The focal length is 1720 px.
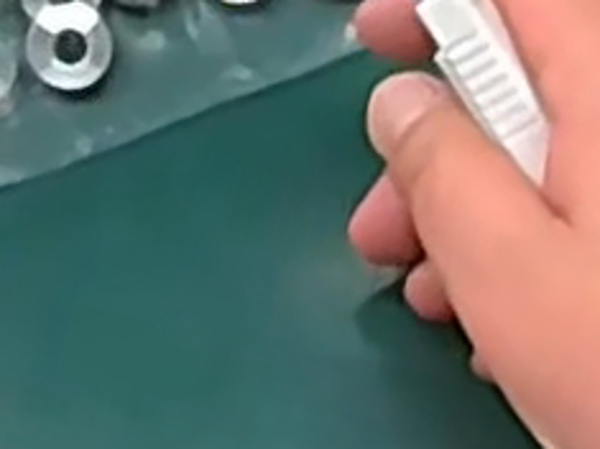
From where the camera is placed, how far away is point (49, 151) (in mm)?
370

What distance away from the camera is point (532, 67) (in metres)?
0.289

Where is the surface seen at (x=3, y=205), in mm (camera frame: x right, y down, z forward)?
(-62, -4, 363)

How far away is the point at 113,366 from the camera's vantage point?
0.342 meters

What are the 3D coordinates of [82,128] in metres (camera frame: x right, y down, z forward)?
(-0.047, -0.021, 0.373)

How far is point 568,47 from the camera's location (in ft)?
0.931

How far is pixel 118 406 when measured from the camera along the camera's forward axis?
0.337 m

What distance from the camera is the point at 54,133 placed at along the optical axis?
37.4 cm

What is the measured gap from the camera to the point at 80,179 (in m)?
0.364

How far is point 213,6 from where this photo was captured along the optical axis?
383 millimetres

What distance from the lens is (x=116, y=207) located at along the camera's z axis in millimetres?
360

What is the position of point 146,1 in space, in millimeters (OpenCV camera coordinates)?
(-34, -50, 386)
